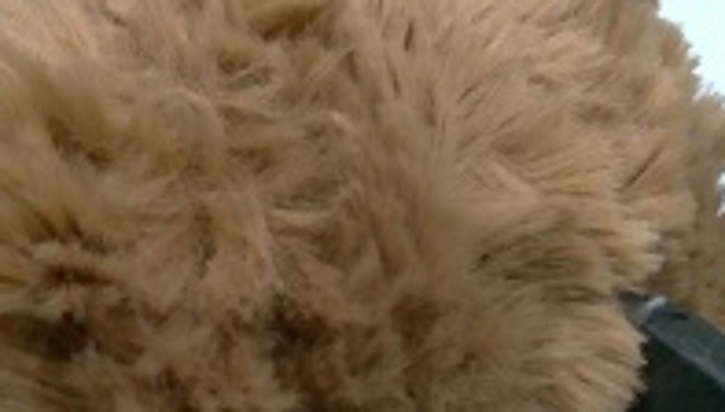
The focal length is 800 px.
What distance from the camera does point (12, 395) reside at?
58mm

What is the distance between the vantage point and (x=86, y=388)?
2.29 inches

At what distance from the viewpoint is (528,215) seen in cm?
6.9

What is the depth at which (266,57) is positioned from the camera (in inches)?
2.60

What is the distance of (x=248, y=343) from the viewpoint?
0.199 ft

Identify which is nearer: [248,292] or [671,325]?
[248,292]

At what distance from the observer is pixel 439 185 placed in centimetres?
6.6

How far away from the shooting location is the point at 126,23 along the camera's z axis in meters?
0.066

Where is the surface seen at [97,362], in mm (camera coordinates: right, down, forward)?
(-20, 12, 58)

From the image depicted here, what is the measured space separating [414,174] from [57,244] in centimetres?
2.8

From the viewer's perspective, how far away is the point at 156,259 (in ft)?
0.194

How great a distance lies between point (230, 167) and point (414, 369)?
0.072ft

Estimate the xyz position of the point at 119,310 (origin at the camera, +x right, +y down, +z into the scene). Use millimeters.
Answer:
(-18, 8, 58)

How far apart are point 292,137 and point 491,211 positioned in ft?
0.057

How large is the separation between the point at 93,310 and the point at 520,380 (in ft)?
0.119

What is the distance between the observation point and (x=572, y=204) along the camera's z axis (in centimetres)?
7.2

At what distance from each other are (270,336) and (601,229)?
0.104ft

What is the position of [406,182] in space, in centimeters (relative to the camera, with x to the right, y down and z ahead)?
(0.3, -0.2, 6.5)

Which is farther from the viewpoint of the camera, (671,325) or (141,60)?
(671,325)
